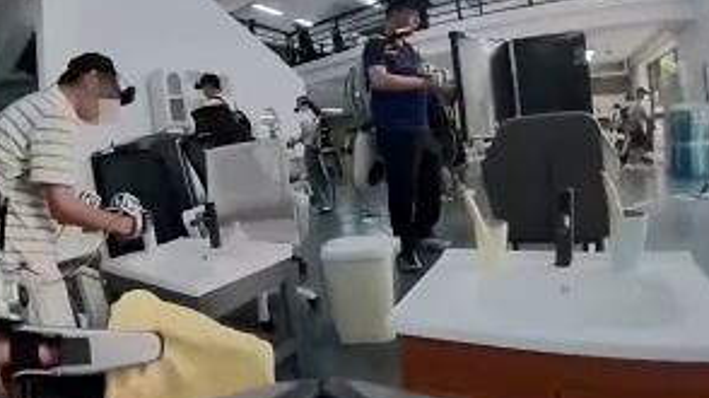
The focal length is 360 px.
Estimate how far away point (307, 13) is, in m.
6.72
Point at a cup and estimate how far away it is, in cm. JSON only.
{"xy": [628, 242], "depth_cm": 63.5}
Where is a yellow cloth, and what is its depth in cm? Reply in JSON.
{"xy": [208, 358], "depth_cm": 27.4}
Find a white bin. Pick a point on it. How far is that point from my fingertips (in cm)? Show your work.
Where the fingertips would meet: at (299, 373), depth ≈ 10.7 cm
White bin: at (358, 264), depth ≈ 136.6 cm
Forward = object depth - fingertip depth = 136.6 - 10.7 = 125.9 cm
Right of the fingertips ≈ 14.3 cm
Down from the fingertips ≈ 17.9 cm
Distance = sqrt(forward^2 + right^2 + down^2) = sqrt(125.9^2 + 14.3^2 + 17.9^2) = 128.0 cm
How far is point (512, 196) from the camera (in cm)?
112.8
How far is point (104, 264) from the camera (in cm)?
129.0
